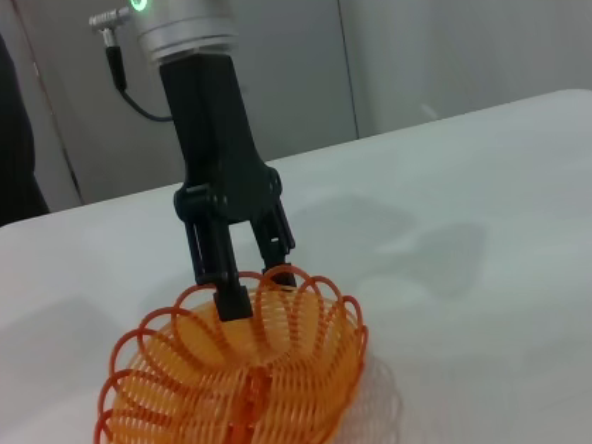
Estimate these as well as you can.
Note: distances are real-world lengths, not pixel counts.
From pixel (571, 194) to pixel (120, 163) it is 57 inches.
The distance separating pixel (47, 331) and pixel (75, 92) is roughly 53 inches.
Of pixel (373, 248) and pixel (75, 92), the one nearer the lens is pixel (373, 248).
